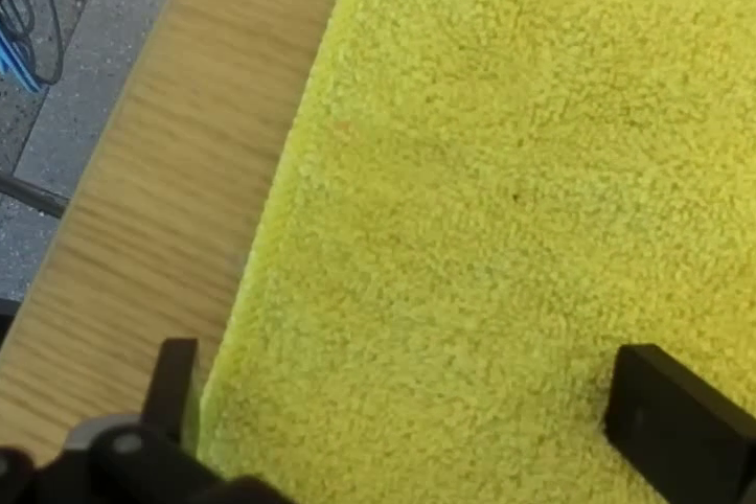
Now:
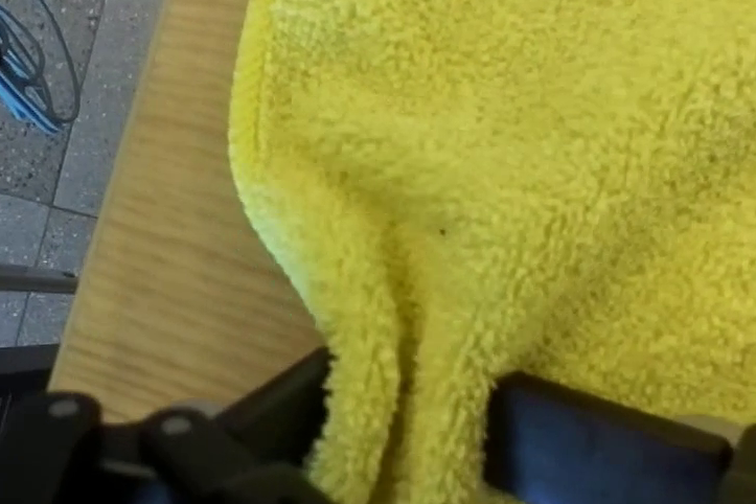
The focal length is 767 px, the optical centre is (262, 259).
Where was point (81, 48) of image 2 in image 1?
[64, 26]
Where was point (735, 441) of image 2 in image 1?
on the gripper
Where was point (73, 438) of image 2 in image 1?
on the gripper
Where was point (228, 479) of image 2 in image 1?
on the gripper
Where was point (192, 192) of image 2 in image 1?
[212, 79]
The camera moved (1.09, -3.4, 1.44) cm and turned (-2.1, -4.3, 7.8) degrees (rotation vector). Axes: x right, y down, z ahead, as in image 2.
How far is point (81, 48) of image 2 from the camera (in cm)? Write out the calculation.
Same point in image 1: (64, 26)
Lens distortion: small
Without the rotation = (64, 26) rotated by (2.1, 4.3, -7.8) degrees = (91, 25)
Disparity in y = 25 - 48 = -23 px
Pixels from centre = 25 - 259 = -234 px
Depth = (focal length · move down - pixels from centre · move ahead) / disparity = (767 · (-3.4) - (-234) · 1.44) / (-23) = (-2607.8 - (-336.96)) / (-23) = -2270.84 / (-23) = 98.7 cm
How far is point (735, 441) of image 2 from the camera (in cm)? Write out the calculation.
Same point in image 1: it moves with the camera, so can't triangulate
Estimated depth ≈ 11.7 cm
